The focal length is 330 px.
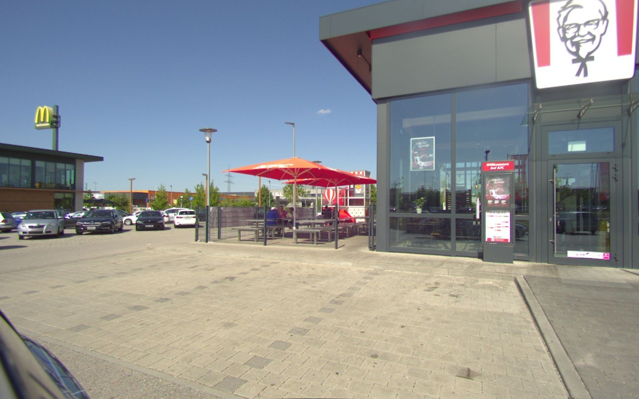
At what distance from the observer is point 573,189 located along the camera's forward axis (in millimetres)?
27986

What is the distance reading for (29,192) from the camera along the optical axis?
44467 millimetres

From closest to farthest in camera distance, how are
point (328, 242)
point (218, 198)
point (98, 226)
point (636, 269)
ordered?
point (636, 269), point (328, 242), point (98, 226), point (218, 198)

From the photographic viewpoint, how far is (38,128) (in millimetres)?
62373

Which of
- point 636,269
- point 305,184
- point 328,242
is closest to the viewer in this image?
point 636,269

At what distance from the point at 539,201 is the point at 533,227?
1.93 ft

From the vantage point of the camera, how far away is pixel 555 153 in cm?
726

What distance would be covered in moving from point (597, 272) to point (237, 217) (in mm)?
11751

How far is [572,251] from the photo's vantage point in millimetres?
7116

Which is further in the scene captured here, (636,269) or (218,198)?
(218,198)

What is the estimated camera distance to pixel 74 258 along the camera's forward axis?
925 cm

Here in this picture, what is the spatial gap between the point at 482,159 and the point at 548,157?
1.31 metres

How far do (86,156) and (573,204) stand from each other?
2368 inches

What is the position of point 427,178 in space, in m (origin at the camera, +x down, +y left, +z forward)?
(-0.49, -2.89, 8.47)

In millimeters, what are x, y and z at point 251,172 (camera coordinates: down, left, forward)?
(-1022, 2499, 13197)

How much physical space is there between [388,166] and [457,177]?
1725 millimetres

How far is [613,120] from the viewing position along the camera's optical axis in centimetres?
688

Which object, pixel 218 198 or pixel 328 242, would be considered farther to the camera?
pixel 218 198

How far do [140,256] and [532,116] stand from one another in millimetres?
10478

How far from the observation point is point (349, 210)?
2285 centimetres

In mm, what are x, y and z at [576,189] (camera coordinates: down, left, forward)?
(-774, -22049, 27931)

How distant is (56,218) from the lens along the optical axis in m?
17.9

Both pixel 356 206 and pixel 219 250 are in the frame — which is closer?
pixel 219 250
